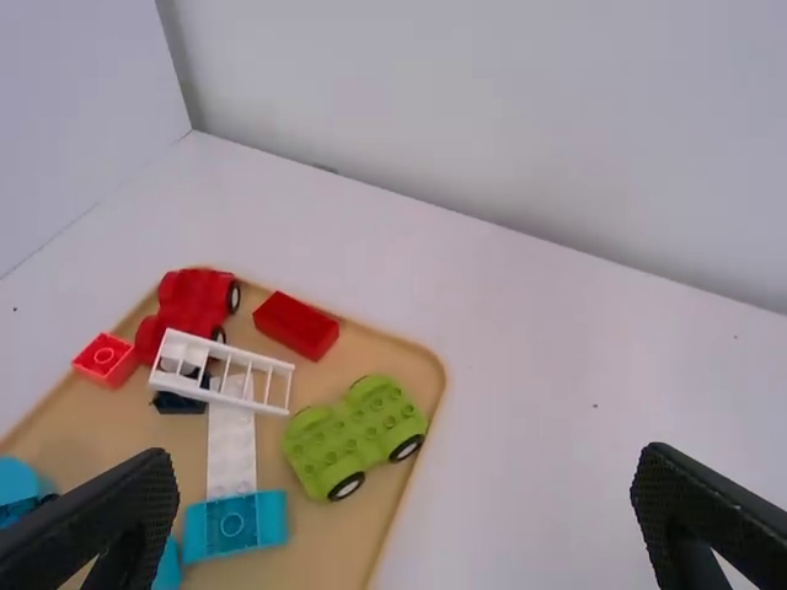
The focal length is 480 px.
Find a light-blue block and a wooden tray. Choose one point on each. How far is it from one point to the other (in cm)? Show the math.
Light-blue block: pixel (261, 521), depth: about 29.1 cm
Wooden tray: pixel (358, 526), depth: about 31.5 cm
Gap across the image: about 5.9 cm
Depth gap = 31.5 - 29.1 = 2.4 cm
Distance = sqrt(gap across the image^2 + depth gap^2) = sqrt(5.9^2 + 2.4^2) = 6.4 cm
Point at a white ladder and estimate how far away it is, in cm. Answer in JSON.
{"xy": [273, 389], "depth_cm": 36.8}
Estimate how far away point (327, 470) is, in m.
0.310
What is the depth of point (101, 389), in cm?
36.2
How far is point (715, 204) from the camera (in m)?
0.446
